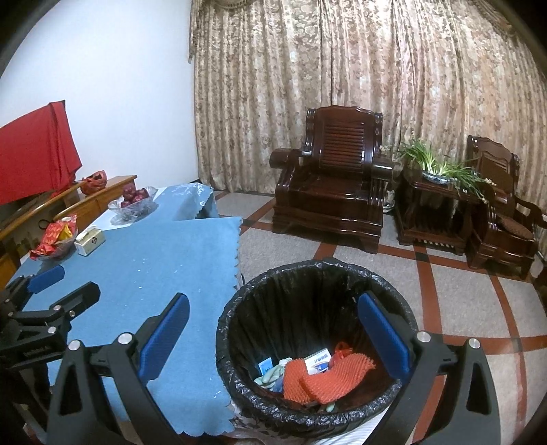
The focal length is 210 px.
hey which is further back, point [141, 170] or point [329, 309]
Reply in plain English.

Comparing point [329, 309] and point [141, 170], the more distant object is point [141, 170].

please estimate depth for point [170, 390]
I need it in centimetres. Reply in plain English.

Point [170, 390] is at a depth of 22.7cm.

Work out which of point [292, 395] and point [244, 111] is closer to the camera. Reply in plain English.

Of the two, point [292, 395] and point [244, 111], the one nearest the camera is point [292, 395].

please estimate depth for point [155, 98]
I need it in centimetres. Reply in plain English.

The range from the camera to point [155, 98] is 172.9cm.

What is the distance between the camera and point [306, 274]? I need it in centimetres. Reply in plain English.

From where the picture was taken, point [306, 274] is about 44.2cm away.

